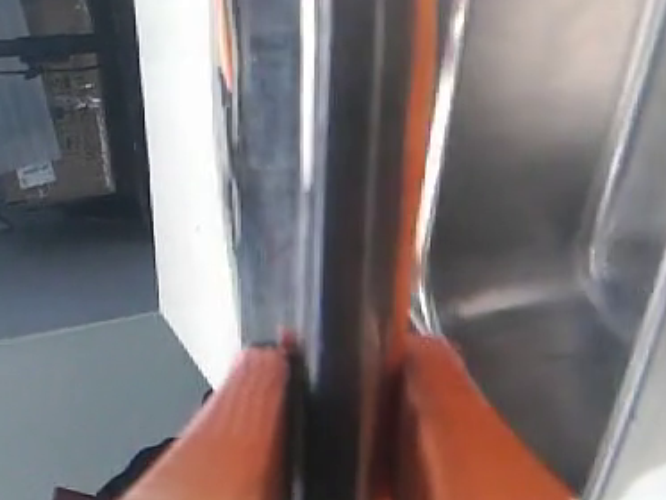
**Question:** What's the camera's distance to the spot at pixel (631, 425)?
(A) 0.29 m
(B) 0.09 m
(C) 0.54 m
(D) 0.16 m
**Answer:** D

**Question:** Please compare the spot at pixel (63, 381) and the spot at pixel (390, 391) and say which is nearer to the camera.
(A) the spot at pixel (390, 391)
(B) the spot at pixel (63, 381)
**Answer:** A

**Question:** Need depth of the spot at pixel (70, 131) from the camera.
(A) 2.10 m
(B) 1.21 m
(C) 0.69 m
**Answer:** A

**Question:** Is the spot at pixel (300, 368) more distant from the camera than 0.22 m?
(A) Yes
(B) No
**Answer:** B

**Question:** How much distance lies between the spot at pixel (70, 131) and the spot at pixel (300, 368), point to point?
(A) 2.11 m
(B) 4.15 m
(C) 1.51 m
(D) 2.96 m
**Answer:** A

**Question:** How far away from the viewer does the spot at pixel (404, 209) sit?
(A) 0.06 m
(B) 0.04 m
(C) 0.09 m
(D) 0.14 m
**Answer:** C

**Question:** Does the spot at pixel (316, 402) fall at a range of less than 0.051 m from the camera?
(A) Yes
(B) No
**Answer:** B

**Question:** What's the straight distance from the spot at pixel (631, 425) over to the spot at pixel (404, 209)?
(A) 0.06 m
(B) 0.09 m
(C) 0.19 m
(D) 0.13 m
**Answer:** B

